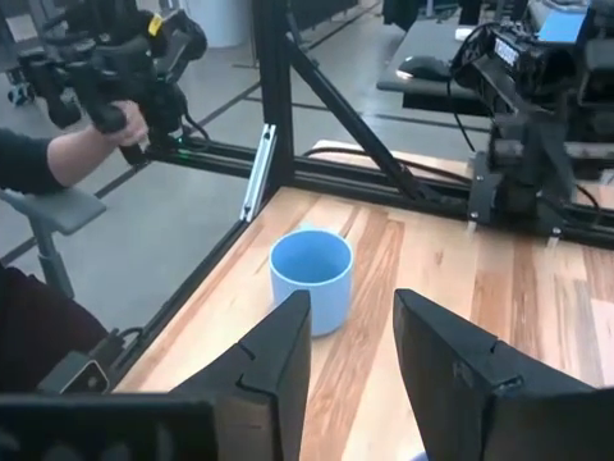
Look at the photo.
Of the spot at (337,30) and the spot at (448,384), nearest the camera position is the spot at (448,384).
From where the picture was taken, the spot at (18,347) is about 675 millimetres away.
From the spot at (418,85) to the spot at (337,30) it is 4739 millimetres.
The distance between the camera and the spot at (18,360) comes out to 662 millimetres.
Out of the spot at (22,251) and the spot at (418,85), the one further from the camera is the spot at (22,251).
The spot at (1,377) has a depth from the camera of 638 millimetres.
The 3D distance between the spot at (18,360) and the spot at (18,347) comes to 23 millimetres.
